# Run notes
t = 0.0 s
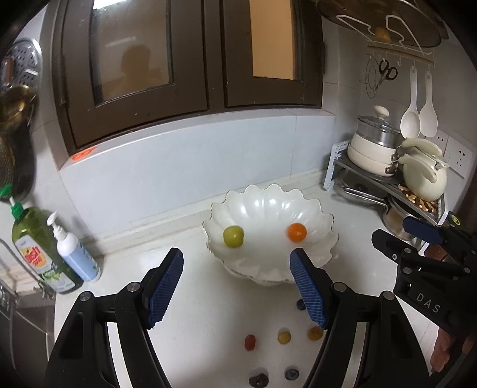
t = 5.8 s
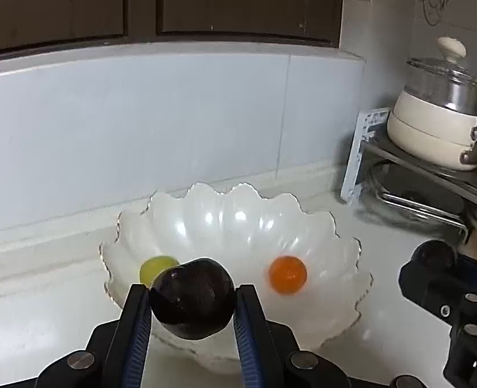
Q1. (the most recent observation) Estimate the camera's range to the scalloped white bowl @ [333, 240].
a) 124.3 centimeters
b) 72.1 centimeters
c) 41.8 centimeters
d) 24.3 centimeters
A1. c

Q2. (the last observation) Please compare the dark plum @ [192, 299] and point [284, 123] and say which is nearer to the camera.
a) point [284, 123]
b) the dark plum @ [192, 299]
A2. b

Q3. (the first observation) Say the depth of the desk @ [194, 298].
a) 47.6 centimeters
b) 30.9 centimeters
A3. b

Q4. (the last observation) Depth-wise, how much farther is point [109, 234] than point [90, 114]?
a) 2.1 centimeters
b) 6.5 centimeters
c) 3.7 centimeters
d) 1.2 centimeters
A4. b

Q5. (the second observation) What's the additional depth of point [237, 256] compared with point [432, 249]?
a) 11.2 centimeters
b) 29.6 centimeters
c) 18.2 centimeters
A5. b

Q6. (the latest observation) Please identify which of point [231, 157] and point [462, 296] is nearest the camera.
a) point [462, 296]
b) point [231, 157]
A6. a

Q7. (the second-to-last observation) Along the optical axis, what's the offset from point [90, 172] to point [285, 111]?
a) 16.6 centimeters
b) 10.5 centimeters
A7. a

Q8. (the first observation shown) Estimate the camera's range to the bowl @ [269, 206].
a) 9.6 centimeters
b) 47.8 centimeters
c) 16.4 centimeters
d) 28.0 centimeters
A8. b

